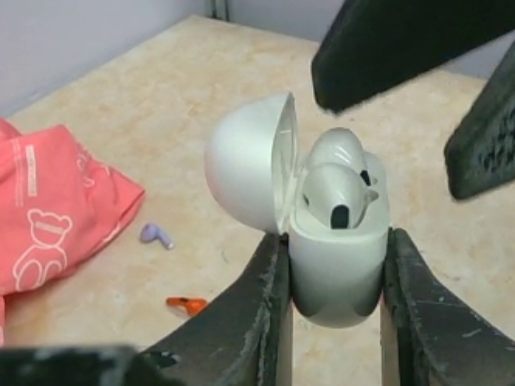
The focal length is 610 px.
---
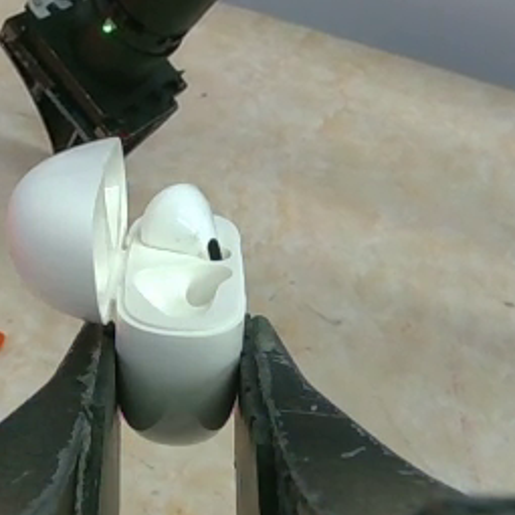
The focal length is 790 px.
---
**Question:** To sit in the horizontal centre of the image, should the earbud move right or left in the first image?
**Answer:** left

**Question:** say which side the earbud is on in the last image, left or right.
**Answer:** left

